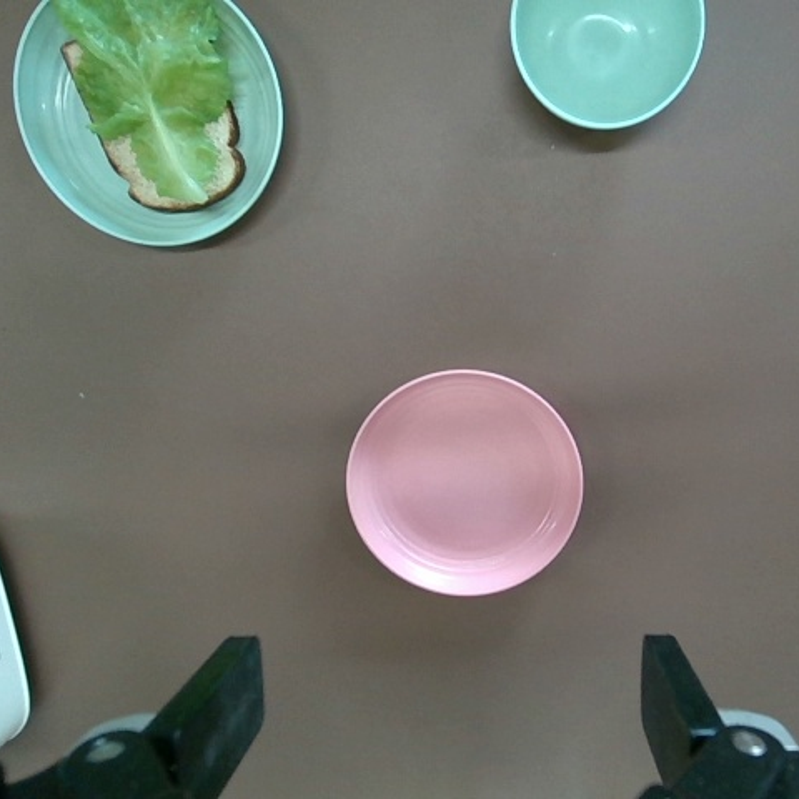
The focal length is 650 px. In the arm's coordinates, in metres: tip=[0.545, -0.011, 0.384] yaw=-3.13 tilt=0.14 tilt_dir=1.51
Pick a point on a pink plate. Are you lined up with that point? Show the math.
Pink plate: at (465, 465)
Going straight down, the gripper lands at: (486, 378)
Error right in the image ≈ -0.020 m
Error up in the image ≈ -0.078 m
Image right, in the arm's axes = (cos(yaw), sin(yaw)) = (cos(-3.13), sin(-3.13)) = (-1.000, -0.012)
Image up, in the arm's axes = (-sin(yaw), cos(yaw)) = (0.012, -1.000)
Move = error right × image right + error up × image up = -0.020 × (-1.000, -0.012) + (-0.078) × (0.012, -1.000) = (0.019, 0.078) m
New position = tip + move = (0.545, -0.011) + (0.019, 0.078) = (0.564, 0.067) m
Length of the move = √(0.019² + 0.078²) = 0.080 m
Lined up (within 0.02 m)? 0.080 ≥ 0.02, so no
